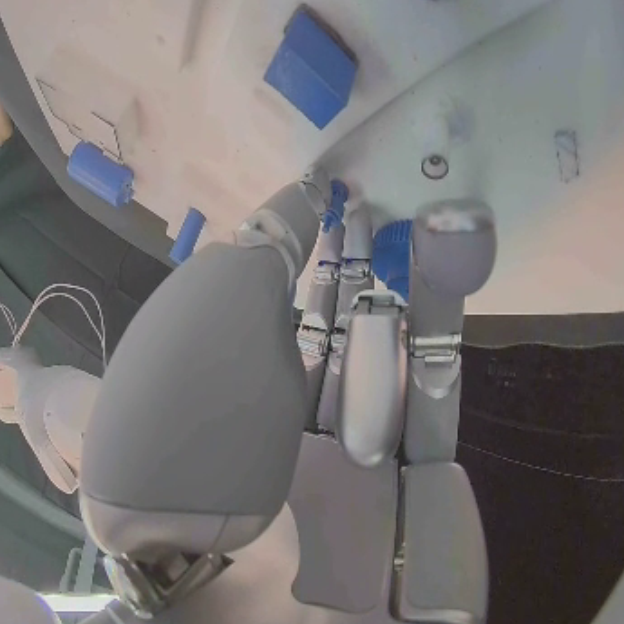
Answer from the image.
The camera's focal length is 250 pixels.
the point at (x=174, y=170) depth: 15.0 centimeters
farther object (the point at (x=167, y=35) | the point at (x=221, y=198)): the point at (x=221, y=198)
depth at the point at (x=104, y=192): 15.5 centimeters
the point at (x=140, y=259) distance from lens: 92.4 centimeters
larger camera distance the point at (x=402, y=143) or the point at (x=400, y=62): the point at (x=402, y=143)
range the point at (x=402, y=143) to the point at (x=104, y=192): 23.4 centimeters
